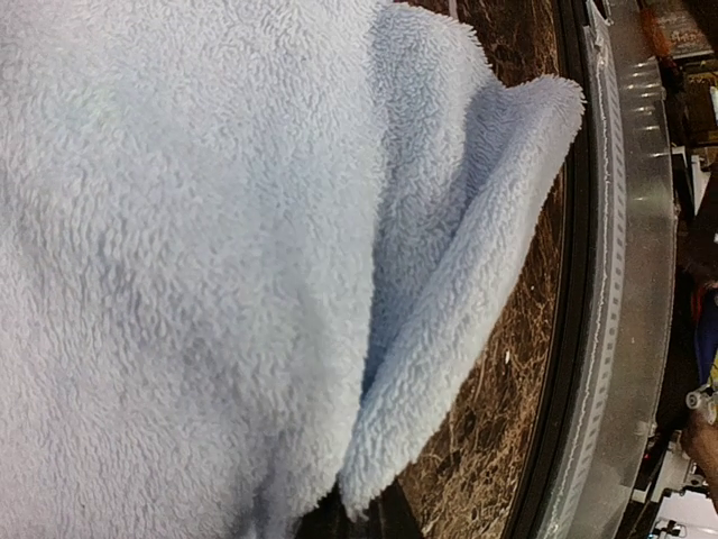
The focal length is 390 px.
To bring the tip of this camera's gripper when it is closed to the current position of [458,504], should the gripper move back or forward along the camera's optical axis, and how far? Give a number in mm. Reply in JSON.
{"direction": "forward", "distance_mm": 44}

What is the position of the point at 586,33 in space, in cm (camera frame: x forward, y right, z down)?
(22.3, 18.7, -18.7)

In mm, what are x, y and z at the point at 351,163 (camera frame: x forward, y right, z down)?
(90, 1, -26)

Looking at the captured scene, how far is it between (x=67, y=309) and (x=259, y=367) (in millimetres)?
39

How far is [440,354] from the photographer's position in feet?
0.258

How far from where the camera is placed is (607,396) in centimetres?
24.1

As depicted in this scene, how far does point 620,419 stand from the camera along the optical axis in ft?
0.931

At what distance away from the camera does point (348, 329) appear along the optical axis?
8.6 centimetres

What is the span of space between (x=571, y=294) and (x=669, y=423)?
702 millimetres

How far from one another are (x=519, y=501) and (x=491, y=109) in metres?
0.194

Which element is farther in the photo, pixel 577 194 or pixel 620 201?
pixel 620 201

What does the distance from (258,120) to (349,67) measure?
31 millimetres

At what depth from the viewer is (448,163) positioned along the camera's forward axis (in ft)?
0.325

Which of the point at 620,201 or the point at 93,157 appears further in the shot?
the point at 620,201

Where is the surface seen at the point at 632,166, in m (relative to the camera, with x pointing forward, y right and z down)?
(0.271, 0.253, -0.093)

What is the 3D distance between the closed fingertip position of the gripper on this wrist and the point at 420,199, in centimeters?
7.4

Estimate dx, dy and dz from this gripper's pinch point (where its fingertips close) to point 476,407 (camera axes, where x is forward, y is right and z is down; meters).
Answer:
(0.044, 0.046, -0.002)

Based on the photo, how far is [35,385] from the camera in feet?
0.165

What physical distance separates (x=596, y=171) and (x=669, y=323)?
43.8 centimetres

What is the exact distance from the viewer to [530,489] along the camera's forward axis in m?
0.178

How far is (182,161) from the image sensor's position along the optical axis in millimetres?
66

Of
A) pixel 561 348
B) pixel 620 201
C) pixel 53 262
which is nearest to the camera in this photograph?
pixel 53 262

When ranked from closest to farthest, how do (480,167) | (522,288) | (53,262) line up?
(53,262) → (480,167) → (522,288)

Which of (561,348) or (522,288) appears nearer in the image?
(522,288)

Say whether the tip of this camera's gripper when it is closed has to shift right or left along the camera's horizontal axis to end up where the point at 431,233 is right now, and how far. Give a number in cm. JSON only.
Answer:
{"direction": "right", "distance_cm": 1.8}

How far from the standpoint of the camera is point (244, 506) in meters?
0.075
